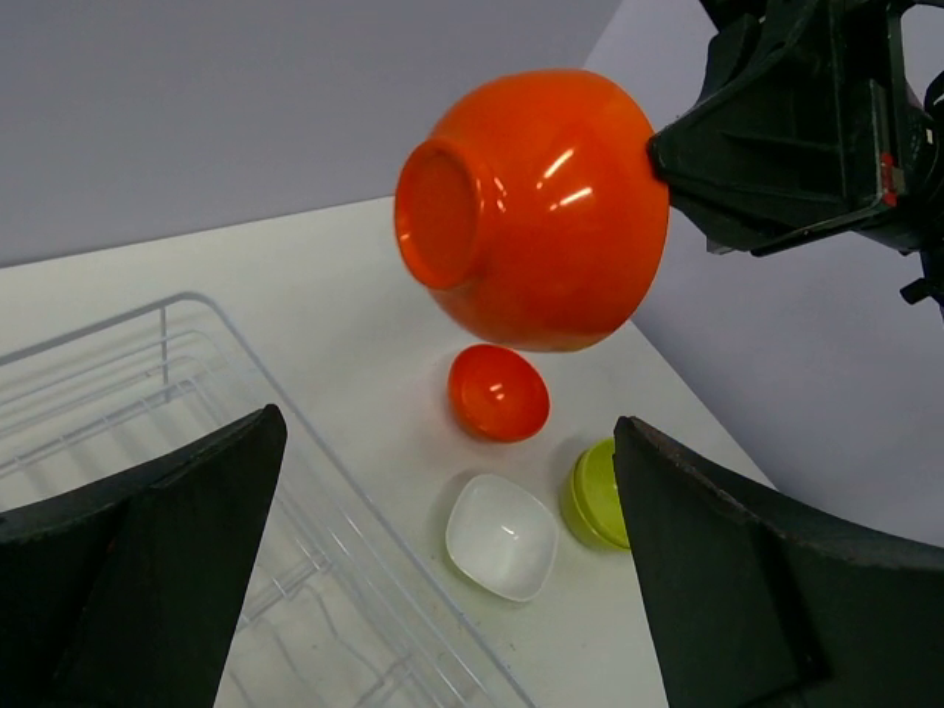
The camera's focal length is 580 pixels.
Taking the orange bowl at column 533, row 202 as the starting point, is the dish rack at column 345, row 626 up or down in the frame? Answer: down
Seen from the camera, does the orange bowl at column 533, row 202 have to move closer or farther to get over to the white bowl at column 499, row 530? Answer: farther
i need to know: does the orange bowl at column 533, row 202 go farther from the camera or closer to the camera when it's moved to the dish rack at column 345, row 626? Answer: farther
